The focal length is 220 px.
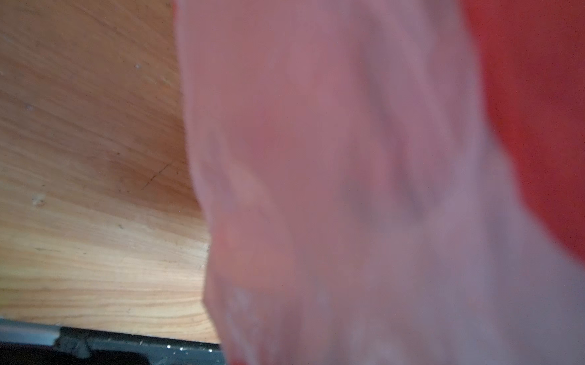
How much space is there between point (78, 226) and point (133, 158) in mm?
40

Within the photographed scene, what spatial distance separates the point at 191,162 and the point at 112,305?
8.5 cm

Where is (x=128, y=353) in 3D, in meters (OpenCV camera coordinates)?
(-0.098, 0.095, 0.133)

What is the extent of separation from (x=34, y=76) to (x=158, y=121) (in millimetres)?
44

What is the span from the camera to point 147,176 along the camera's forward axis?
0.109 m

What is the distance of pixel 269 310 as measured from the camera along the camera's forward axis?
0.132m

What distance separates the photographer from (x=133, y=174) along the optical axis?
0.107 metres

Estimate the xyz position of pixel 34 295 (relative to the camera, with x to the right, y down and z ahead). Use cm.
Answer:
(-12.4, 5.1, 10.6)

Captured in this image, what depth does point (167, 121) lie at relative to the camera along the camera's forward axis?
0.345ft

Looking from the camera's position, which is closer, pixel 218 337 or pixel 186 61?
pixel 186 61

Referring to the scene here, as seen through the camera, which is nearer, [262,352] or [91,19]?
[91,19]

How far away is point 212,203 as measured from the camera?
0.122 meters

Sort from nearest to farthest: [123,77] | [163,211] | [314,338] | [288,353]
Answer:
[288,353] → [123,77] → [163,211] → [314,338]

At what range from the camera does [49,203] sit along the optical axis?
0.098 meters

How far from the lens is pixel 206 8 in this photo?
0.098 metres

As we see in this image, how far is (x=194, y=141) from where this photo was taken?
11.2cm

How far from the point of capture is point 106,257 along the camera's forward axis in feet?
0.369

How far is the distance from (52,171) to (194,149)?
0.191 ft

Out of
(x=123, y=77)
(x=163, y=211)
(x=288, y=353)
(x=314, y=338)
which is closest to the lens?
(x=288, y=353)

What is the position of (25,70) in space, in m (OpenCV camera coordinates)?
(-0.103, -0.040, 0.084)

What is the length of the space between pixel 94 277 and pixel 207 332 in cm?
7.3

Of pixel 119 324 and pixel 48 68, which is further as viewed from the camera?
pixel 119 324
